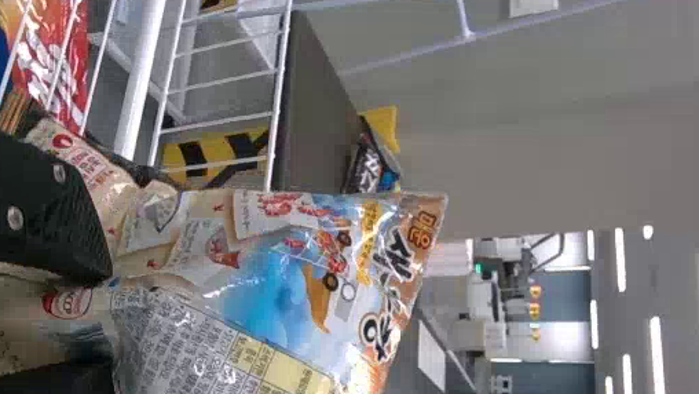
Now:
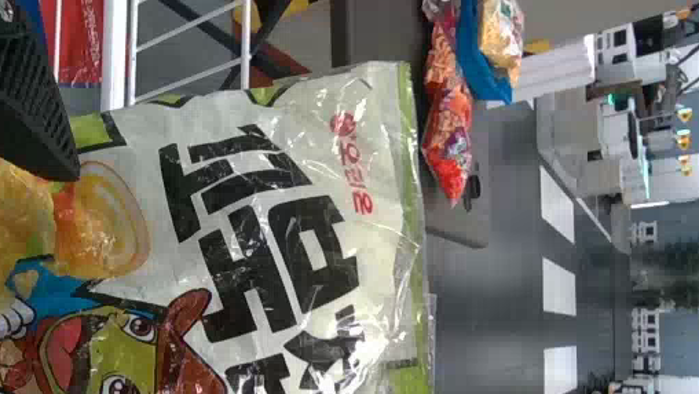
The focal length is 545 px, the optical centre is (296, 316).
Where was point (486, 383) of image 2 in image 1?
out of view
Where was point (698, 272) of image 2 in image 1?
out of view
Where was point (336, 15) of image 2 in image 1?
hidden
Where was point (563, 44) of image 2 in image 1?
[449, 241]
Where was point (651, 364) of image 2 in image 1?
out of view
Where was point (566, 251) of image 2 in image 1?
out of view
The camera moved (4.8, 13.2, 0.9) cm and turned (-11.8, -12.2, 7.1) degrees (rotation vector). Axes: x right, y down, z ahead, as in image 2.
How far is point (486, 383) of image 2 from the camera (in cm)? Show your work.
Same point in image 1: out of view, so can't triangulate
Depth by eye ≈ 391.0 cm
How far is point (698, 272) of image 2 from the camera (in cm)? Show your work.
Same point in image 1: out of view, so can't triangulate
Depth by eye ≈ 799.6 cm
